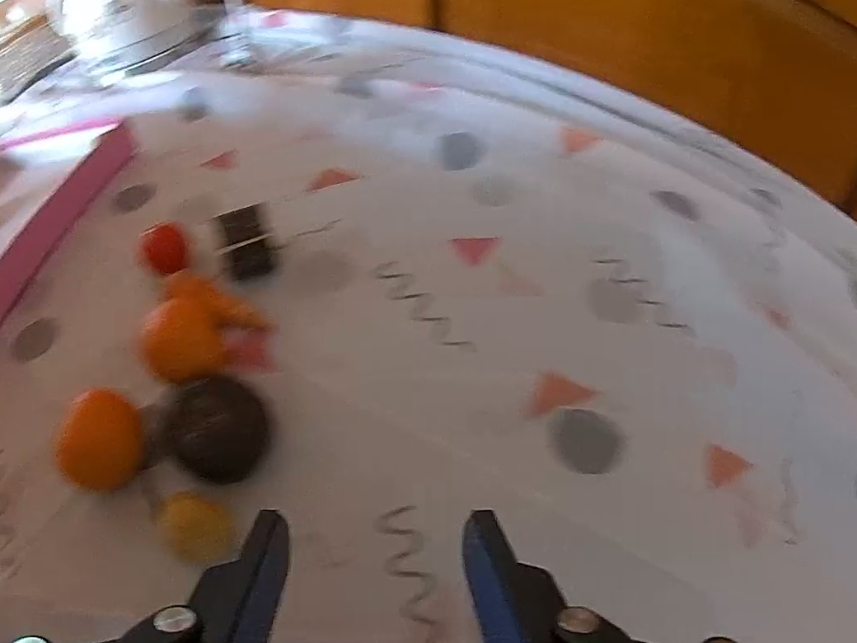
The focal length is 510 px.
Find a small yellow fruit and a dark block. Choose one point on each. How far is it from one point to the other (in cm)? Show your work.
Small yellow fruit: at (194, 522), depth ≈ 16.0 cm
Dark block: at (244, 241), depth ≈ 22.6 cm
Gap across the image ≈ 11.4 cm
Depth gap = 22.6 - 16.0 = 6.6 cm
Straight-line distance = √(gap across the image² + depth gap²) = √(11.4² + 6.6²) = 13.2 cm
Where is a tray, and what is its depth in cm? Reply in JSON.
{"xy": [13, 283], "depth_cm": 24.1}
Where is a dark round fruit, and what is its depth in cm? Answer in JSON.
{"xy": [217, 430], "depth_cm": 18.0}
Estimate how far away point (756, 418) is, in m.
0.19
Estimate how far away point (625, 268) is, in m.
0.24
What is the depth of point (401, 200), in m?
0.28
